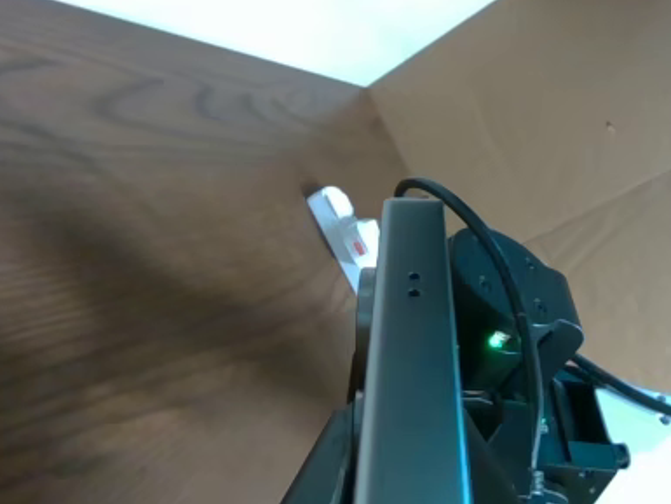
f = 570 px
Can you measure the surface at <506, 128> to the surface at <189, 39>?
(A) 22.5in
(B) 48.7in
A
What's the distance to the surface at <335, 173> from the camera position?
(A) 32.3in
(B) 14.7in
A
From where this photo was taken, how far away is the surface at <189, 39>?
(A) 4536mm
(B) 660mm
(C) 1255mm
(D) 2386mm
B
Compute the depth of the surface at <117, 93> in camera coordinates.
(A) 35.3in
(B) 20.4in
B
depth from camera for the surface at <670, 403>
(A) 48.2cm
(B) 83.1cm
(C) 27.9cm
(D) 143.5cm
C
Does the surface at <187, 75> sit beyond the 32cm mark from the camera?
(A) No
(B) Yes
B
